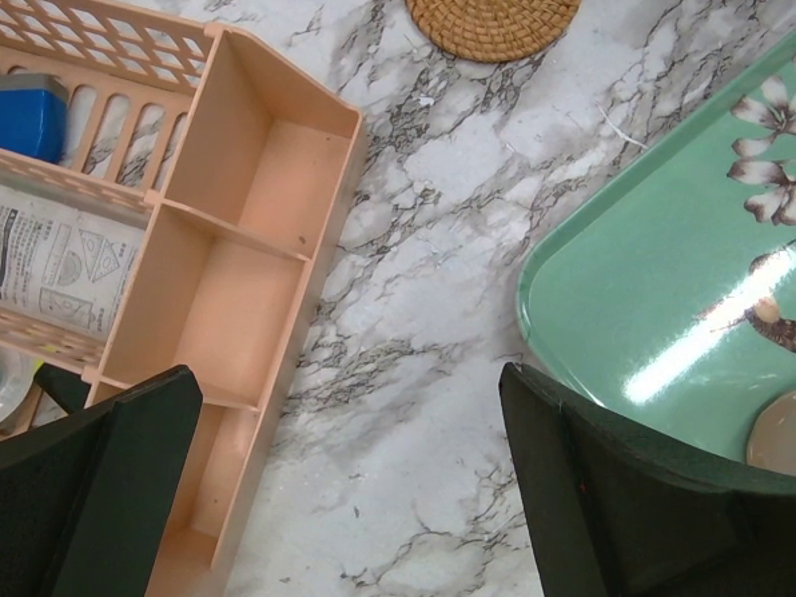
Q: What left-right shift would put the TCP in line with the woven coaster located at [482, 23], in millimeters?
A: right 74 millimeters
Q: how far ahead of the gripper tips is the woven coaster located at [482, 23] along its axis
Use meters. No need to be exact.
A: 0.25 meters
